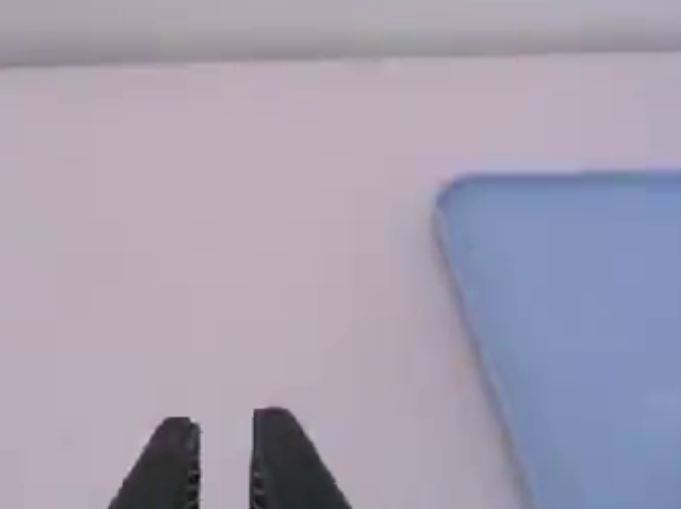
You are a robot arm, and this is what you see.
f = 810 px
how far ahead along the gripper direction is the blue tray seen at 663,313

About 22.3 cm, forward only.

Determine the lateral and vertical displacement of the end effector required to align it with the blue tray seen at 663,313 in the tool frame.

Move the gripper 19.6 cm right and 14.3 cm down.

